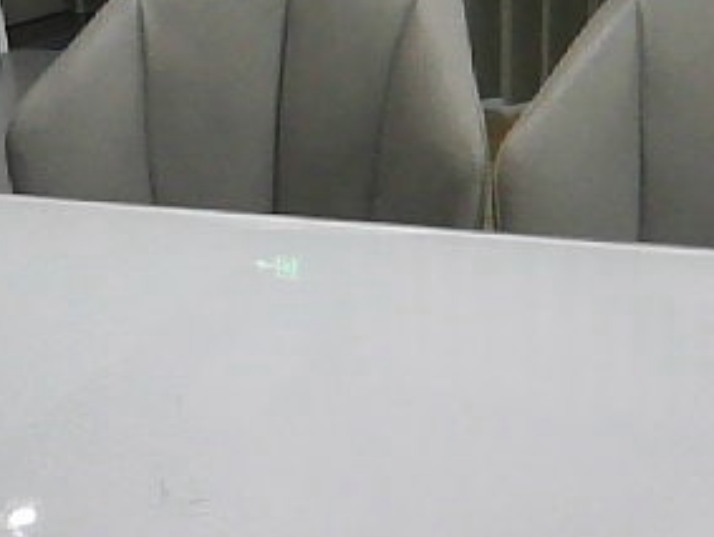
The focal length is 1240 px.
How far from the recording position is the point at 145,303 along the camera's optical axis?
83.0 centimetres

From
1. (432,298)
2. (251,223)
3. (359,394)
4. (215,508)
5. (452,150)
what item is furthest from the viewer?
(452,150)

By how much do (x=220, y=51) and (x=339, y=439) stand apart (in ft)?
2.34

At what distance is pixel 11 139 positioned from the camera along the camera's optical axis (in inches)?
48.45

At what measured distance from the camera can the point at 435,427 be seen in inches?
25.54

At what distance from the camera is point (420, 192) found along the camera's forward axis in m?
1.15

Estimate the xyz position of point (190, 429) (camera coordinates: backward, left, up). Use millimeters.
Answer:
(-663, 88, -86)

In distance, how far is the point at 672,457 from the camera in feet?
1.99

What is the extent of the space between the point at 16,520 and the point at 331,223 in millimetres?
431

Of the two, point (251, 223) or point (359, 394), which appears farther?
point (251, 223)

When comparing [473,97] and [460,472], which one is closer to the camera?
[460,472]

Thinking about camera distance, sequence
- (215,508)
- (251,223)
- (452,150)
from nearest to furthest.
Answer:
1. (215,508)
2. (251,223)
3. (452,150)

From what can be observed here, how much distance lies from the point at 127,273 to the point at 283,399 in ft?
0.79

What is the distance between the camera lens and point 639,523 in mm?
554

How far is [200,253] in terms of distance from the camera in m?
0.92

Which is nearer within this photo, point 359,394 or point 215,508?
point 215,508

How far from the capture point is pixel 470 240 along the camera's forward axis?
913 mm

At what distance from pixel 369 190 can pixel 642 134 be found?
0.877 feet

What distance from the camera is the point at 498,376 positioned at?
2.304 feet

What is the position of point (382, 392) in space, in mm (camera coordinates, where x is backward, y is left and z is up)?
(-693, -14, -69)

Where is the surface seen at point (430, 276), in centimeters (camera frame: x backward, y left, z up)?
(-85.3, -5.0, -0.5)

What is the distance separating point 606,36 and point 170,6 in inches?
17.34

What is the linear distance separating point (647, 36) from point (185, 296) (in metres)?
0.53
